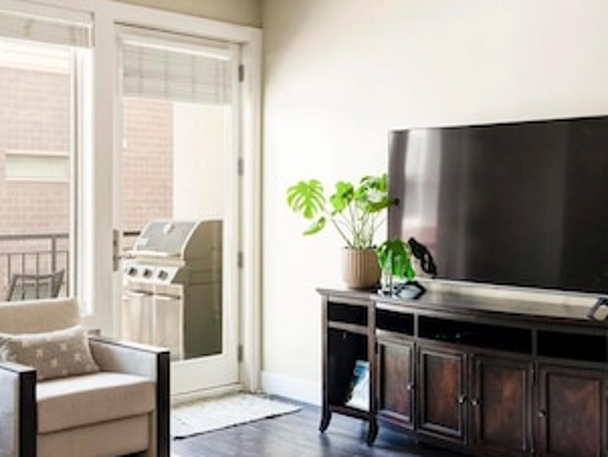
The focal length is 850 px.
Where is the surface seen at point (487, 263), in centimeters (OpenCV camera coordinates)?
(90, 17, 415)

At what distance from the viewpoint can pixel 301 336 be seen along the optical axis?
5.41m

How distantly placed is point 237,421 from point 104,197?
149 cm

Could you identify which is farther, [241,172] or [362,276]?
[241,172]

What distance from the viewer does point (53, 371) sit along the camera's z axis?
405 cm

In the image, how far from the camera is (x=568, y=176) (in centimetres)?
379

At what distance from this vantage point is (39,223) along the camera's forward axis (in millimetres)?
4743

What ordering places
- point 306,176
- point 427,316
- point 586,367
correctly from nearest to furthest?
1. point 586,367
2. point 427,316
3. point 306,176

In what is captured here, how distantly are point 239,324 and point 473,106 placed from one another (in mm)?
2193

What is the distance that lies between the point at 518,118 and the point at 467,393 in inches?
54.4

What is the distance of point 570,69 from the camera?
4.05 meters

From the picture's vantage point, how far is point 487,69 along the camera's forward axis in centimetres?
439

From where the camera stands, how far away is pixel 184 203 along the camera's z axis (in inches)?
213

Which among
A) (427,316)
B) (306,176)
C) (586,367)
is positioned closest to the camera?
(586,367)

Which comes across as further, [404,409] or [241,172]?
[241,172]

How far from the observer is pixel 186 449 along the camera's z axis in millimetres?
4344

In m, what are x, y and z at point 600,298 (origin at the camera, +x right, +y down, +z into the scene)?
(1.29, 0.30, 3.67)

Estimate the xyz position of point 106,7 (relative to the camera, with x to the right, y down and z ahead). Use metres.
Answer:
(-1.12, -1.26, 4.90)

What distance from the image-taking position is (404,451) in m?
4.29

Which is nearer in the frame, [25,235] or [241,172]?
[25,235]

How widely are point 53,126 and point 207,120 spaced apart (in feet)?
3.53

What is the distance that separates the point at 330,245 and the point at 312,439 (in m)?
1.23

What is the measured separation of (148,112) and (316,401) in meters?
2.05
